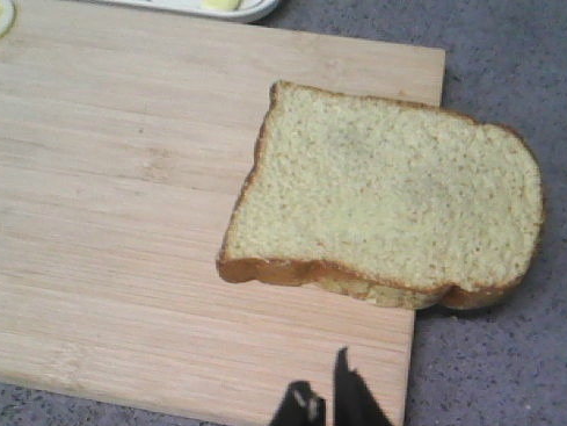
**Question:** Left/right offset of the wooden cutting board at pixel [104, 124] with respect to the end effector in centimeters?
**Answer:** Left 12.0 cm

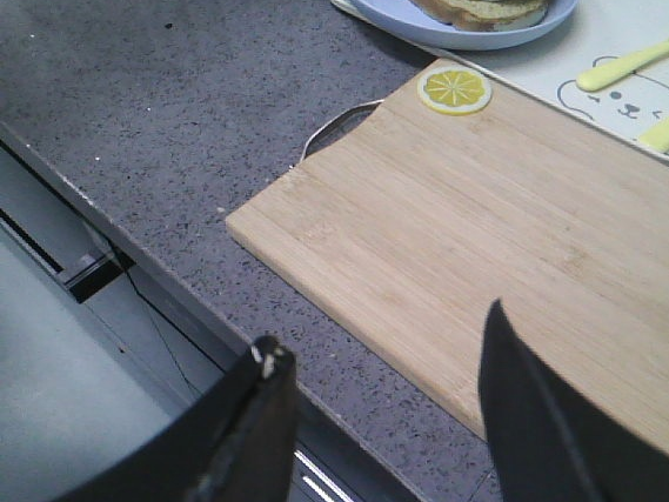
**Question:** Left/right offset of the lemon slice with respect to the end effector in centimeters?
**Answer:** Right 5.9 cm

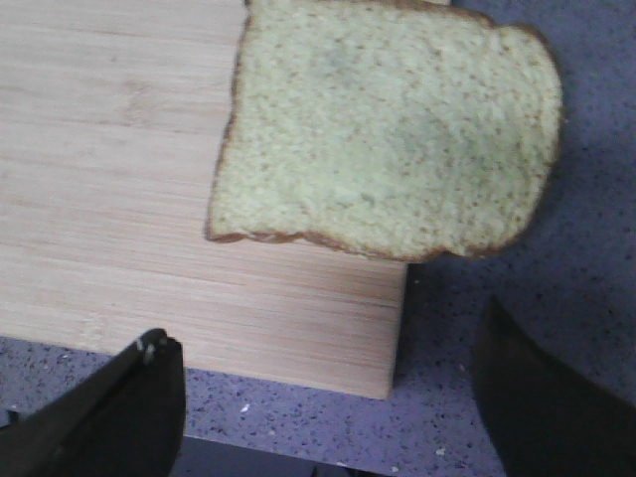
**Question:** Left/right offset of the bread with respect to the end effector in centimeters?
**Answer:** Right 2.9 cm

